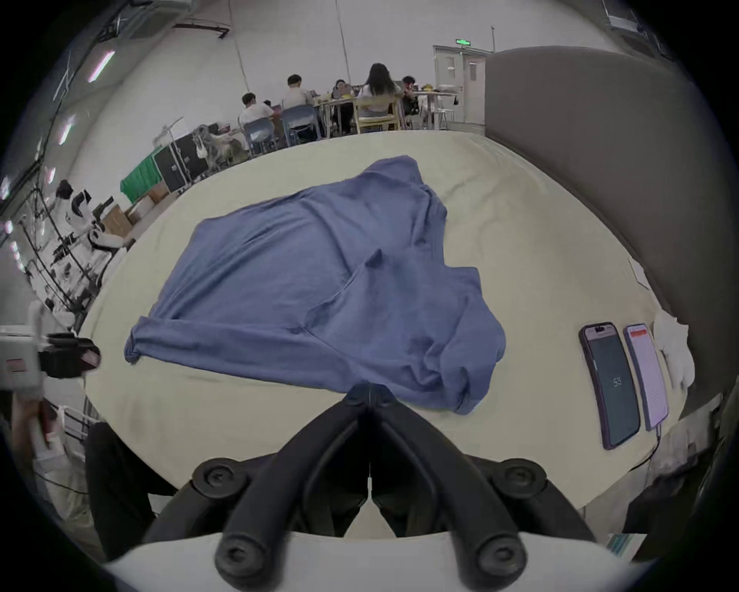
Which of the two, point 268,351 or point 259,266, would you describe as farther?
point 259,266

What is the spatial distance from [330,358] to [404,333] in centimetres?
8.4

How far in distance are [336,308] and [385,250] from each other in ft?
0.39

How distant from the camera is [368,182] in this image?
43.5cm

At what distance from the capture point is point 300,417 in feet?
0.62

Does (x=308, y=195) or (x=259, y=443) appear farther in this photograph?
(x=308, y=195)

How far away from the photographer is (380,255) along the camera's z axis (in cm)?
31.1

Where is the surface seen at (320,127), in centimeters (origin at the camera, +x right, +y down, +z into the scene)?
(-70.2, -241.2, 249.1)

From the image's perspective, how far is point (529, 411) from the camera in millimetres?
162

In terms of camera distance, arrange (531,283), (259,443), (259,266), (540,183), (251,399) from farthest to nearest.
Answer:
(540,183), (259,266), (531,283), (251,399), (259,443)

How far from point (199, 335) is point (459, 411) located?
1.084ft

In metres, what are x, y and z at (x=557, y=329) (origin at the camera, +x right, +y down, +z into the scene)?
(0.234, 0.041, 0.207)

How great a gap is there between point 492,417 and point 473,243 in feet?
0.84

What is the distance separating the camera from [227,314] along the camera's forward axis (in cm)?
28.4

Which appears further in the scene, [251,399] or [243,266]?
[243,266]

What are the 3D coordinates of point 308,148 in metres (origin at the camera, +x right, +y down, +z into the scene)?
(-0.321, -0.784, 0.964)

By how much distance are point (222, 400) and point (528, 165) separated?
3.385 ft

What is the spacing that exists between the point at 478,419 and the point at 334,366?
15.2 centimetres

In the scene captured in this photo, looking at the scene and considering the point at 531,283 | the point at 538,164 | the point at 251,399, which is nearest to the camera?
the point at 251,399

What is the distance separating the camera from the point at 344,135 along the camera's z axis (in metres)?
3.36

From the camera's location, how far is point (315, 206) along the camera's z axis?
0.44 m

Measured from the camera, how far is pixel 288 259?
34.7 cm

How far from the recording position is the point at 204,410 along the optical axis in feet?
0.64
